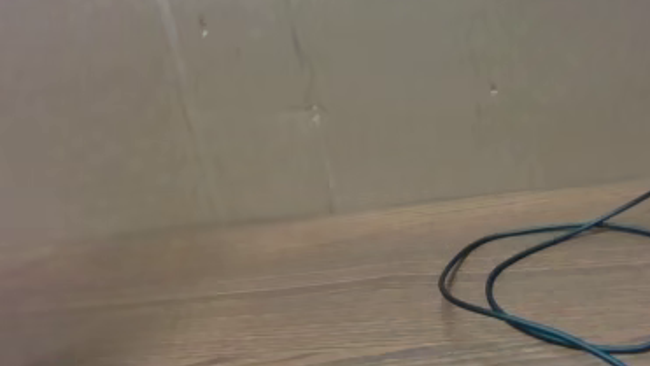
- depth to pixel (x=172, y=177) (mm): 691
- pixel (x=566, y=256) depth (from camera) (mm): 456
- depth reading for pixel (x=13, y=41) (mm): 677
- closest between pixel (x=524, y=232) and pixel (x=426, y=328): pixel (x=426, y=328)
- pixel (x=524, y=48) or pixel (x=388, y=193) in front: pixel (x=524, y=48)
